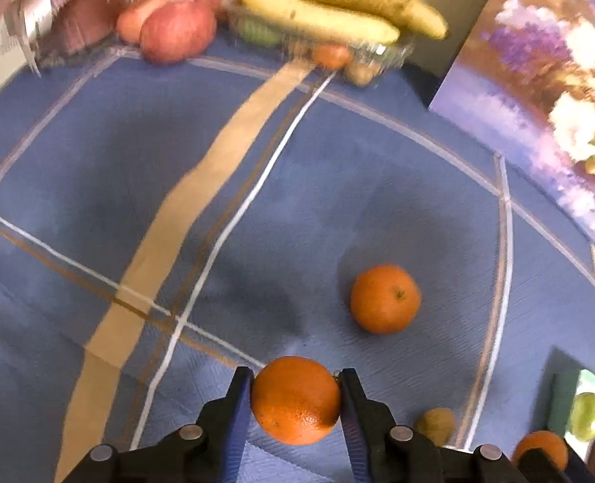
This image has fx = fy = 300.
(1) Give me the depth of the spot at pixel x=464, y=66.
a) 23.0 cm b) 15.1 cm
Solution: a
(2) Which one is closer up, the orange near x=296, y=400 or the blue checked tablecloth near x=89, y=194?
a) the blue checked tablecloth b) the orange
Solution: b
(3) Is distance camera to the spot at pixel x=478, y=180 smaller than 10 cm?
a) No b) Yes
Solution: a
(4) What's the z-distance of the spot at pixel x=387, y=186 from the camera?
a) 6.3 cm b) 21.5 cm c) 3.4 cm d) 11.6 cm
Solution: b
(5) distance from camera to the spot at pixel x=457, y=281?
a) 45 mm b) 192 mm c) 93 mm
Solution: b
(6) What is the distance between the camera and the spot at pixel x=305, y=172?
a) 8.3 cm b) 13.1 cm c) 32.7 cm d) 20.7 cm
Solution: d
